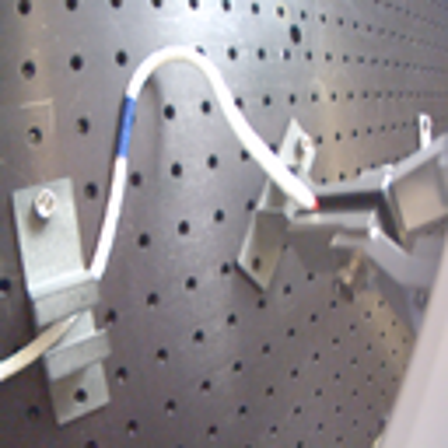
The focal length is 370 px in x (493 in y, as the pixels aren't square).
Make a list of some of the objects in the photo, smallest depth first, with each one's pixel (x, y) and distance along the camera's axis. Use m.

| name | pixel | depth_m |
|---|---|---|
| gray metal bracket | [47, 229] | 0.161 |
| gray metal bracket | [260, 250] | 0.242 |

